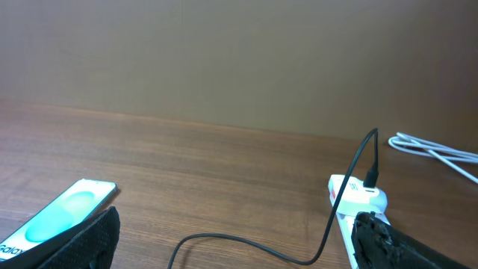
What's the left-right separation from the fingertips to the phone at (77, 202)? left: 22.9 cm
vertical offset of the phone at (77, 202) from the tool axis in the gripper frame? down: 16.1 cm
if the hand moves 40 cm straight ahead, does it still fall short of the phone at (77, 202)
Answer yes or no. no
